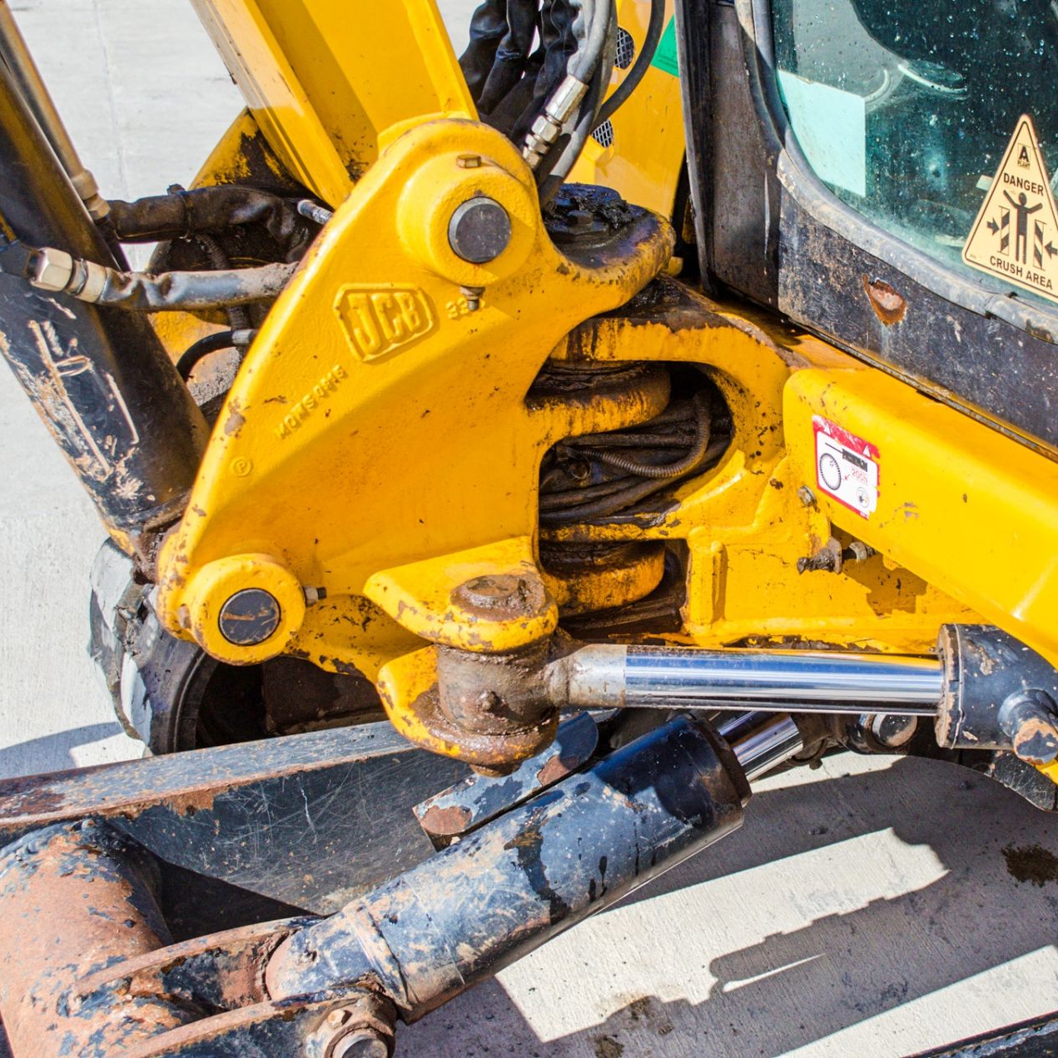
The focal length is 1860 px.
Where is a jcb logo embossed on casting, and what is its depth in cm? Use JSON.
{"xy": [384, 319], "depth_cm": 172.1}
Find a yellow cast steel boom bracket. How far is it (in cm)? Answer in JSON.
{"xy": [398, 420], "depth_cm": 179.0}
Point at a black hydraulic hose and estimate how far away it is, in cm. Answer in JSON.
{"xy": [200, 213], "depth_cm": 211.8}
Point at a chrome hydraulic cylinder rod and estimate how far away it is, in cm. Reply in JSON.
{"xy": [747, 679], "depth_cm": 180.7}
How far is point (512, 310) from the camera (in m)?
1.776
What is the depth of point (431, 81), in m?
1.859
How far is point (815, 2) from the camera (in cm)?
178.6
